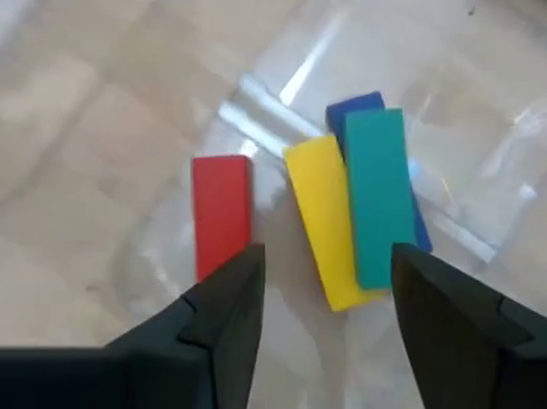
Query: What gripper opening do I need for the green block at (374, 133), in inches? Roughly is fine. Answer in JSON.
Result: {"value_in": 1}
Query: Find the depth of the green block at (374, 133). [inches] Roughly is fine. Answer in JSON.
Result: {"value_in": 7}
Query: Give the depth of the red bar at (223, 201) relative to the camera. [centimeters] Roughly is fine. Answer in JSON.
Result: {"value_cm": 19}
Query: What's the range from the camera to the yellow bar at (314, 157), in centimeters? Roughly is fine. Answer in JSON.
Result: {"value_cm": 19}
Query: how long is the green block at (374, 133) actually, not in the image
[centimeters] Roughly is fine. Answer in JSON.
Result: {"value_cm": 8}
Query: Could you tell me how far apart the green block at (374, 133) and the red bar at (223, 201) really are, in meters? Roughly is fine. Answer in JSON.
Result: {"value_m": 0.07}
